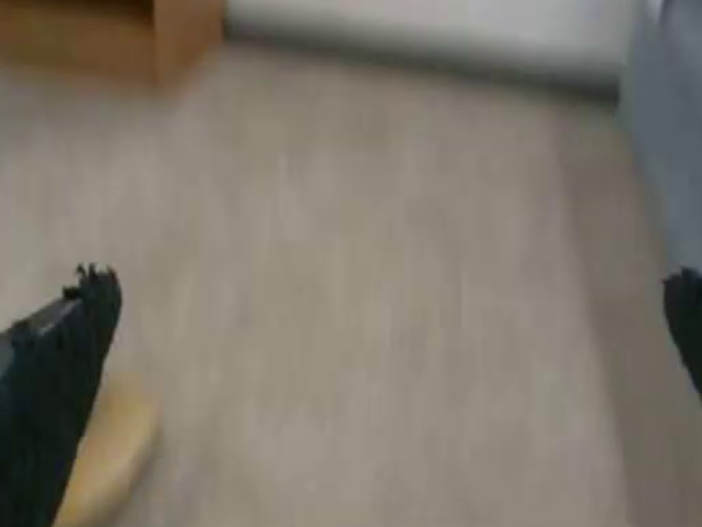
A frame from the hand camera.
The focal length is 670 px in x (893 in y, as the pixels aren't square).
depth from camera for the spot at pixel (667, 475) Somewhere near 606 millimetres.
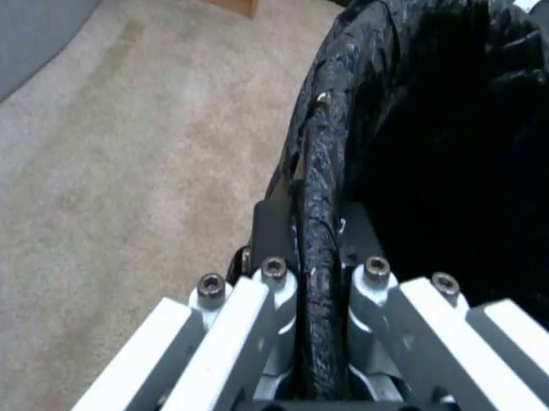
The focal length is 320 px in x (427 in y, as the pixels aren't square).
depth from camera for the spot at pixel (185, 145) Somewhere near 639 millimetres.
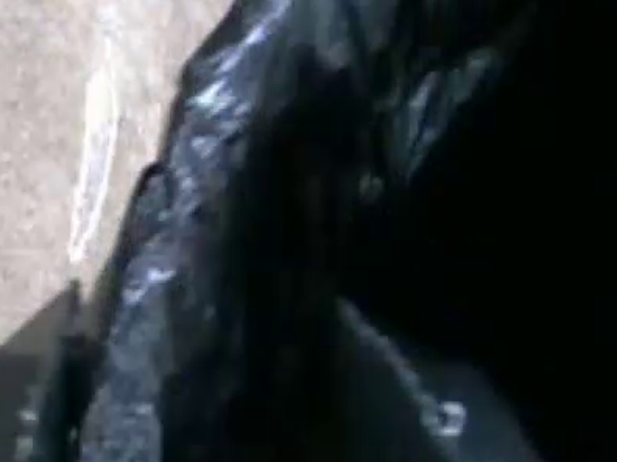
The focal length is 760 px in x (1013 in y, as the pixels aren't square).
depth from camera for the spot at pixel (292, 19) Somewhere near 131 millimetres.
